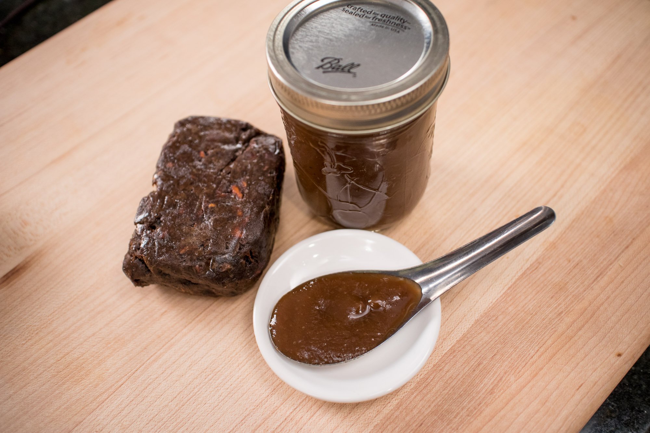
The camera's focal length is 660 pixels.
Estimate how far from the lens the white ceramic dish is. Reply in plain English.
Somewhere near 0.274 metres.
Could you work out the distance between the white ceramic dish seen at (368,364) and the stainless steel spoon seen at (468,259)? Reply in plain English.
They're about 0.064 metres apart.
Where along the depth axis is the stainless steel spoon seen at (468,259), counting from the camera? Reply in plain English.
It's roughly 0.289 metres from the lens.
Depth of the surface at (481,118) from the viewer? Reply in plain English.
Estimated at 0.358 metres.
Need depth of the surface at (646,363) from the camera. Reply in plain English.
Estimated at 0.279 metres.
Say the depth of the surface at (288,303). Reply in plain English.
Somewhere near 0.281 metres.
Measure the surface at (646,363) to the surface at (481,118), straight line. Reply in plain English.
Looks like 0.149 metres.
